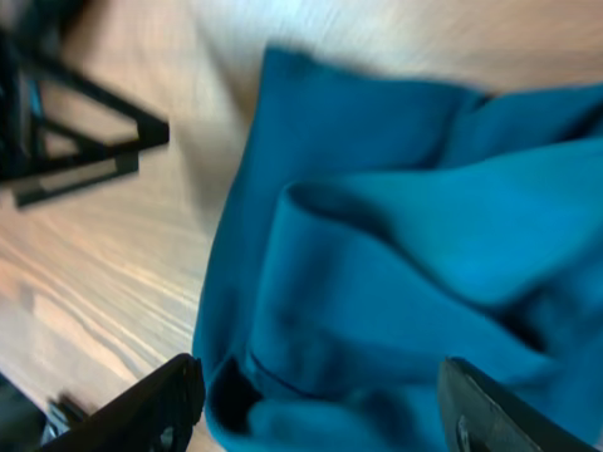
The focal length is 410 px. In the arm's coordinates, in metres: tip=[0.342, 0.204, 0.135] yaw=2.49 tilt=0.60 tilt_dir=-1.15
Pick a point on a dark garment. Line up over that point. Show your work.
Dark garment: at (451, 219)
Spot straight below the gripper: (455, 259)
Gap right in the image ≈ -0.004 m
Gap up in the image ≈ 0.021 m
Image right, in the arm's axes = (cos(yaw), sin(yaw)) = (cos(2.49), sin(2.49)) = (-0.795, 0.606)
Image up, in the arm's axes = (-sin(yaw), cos(yaw)) = (-0.606, -0.795)
Move = gap right × image right + gap up × image up = -0.004 × (-0.795, 0.606) + 0.021 × (-0.606, -0.795) = (-0.010, -0.019) m
Target = tip + move = (0.342, 0.204) + (-0.010, -0.019) = (0.332, 0.185) m
Length of the move = √((-0.010)² + (-0.019)²) = 0.021 m
Lined up before moving (within 0.02 m)? 0.021 ≥ 0.02, so no
